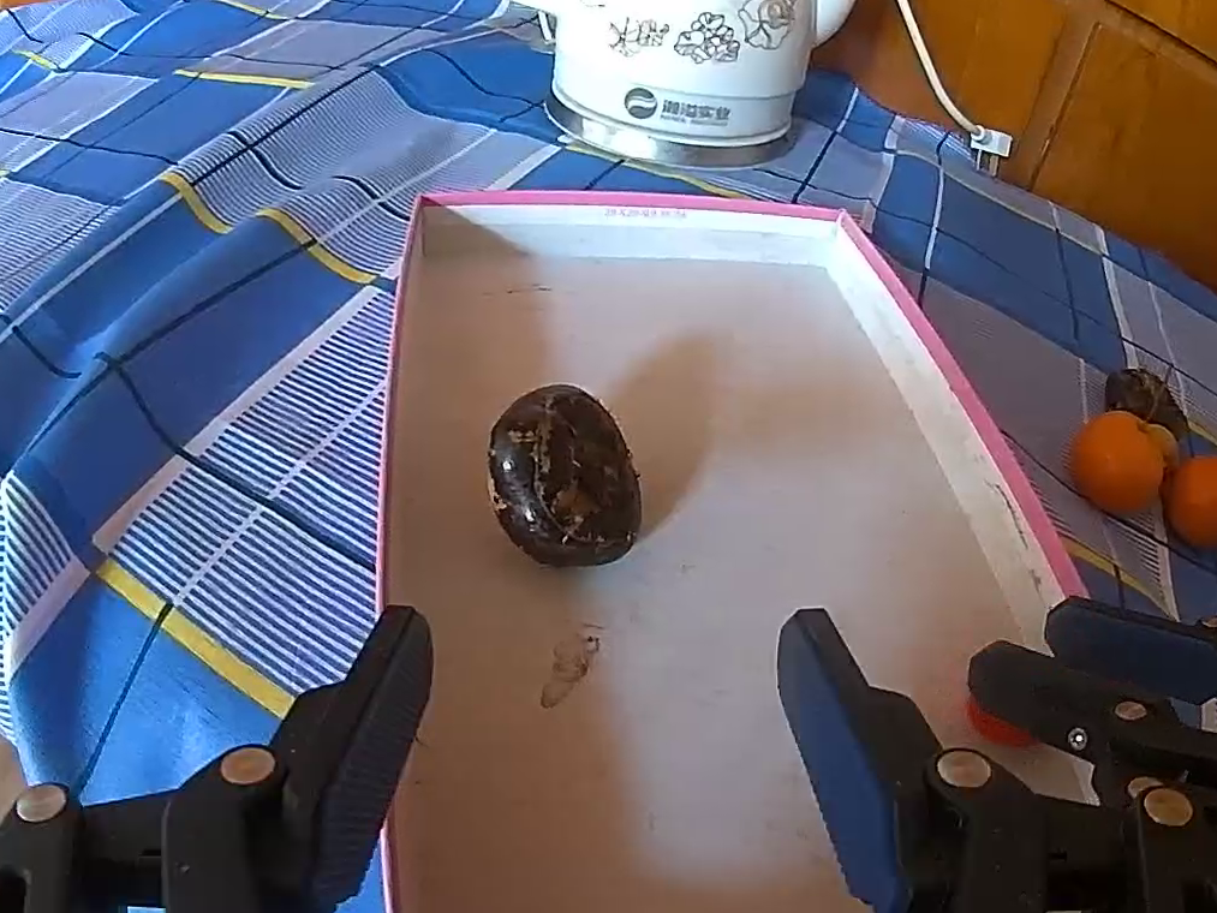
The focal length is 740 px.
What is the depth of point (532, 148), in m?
0.381
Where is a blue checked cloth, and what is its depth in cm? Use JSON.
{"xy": [77, 308], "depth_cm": 24.3}
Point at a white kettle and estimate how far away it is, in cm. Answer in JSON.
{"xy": [691, 4], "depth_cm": 32.6}
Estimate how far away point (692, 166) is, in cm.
39.0
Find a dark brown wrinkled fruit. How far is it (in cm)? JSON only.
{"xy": [564, 487], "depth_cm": 18.2}
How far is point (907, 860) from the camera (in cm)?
6.3
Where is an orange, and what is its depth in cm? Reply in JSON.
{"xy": [1119, 464], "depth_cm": 23.2}
